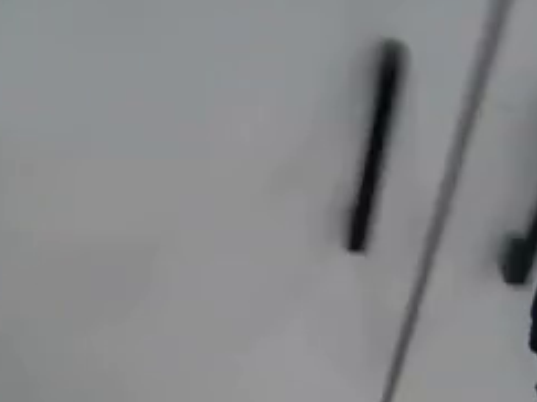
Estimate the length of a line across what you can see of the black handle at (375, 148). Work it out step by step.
Real size ≈ 10.9 cm
Edge pixels: (358, 249), (394, 40)
Apparent size = √((394 - 358)² + (249 - 40)²) = 212 px
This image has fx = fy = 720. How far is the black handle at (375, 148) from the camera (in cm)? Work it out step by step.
Depth = focal length · real size / apparent size = 720 · 10.9 / 212 = 37.0 cm
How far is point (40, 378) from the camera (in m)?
0.523
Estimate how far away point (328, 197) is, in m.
0.397
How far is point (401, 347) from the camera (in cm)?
45.4
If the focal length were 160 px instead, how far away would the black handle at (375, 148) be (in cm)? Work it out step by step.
Depth = focal length · real size / apparent size = 160 · 10.9 / 212 = 8.2 cm
